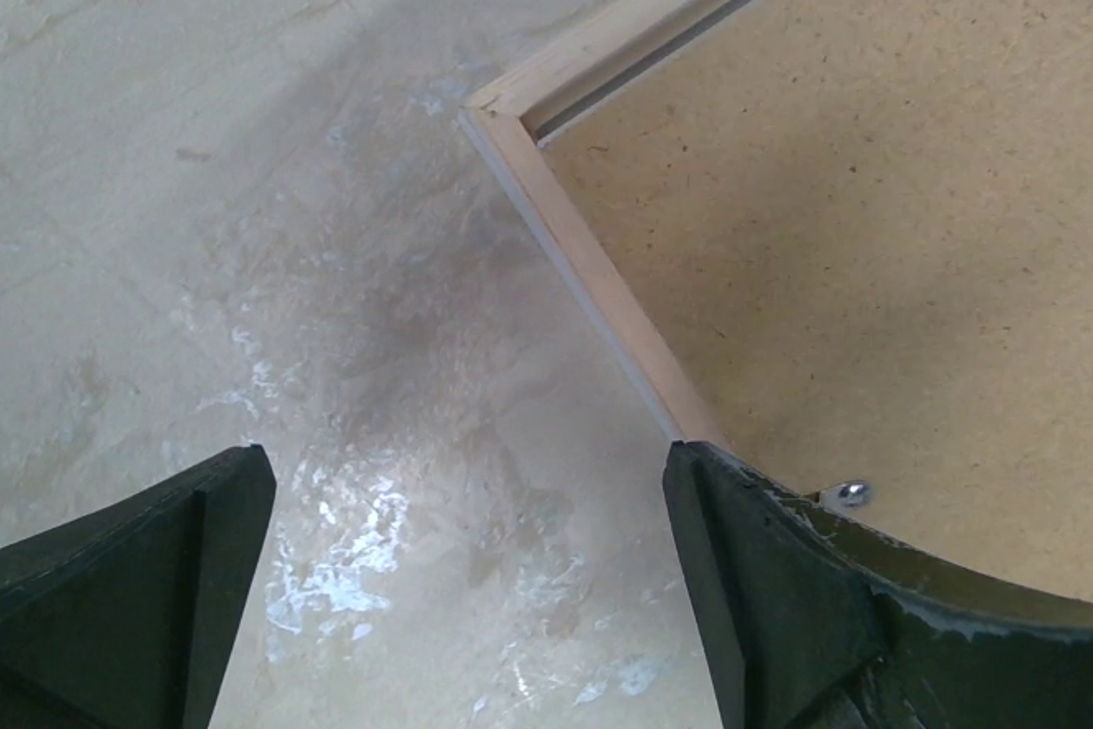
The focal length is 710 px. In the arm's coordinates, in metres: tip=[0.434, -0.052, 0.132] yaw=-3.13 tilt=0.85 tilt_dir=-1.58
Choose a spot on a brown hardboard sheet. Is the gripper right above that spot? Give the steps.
Brown hardboard sheet: pixel (884, 188)
Where the gripper would land: (477, 413)
Offset right in the picture ≈ 0.153 m
Offset up in the picture ≈ 0.085 m
Picture right, in the arm's axes = (cos(yaw), sin(yaw)) = (cos(-3.13), sin(-3.13)) = (-1.000, -0.012)
Picture up, in the arm's axes = (-sin(yaw), cos(yaw)) = (0.012, -1.000)
Move = offset right × picture right + offset up × picture up = 0.153 × (-1.000, -0.012) + 0.085 × (0.012, -1.000) = (-0.152, -0.087) m
Target = tip + move = (0.434, -0.052) + (-0.152, -0.087) = (0.282, -0.139) m
Distance to move = √((-0.152)² + (-0.087)²) = 0.175 m
Lined up (within 0.02 m)? 0.175 ≥ 0.02, so no
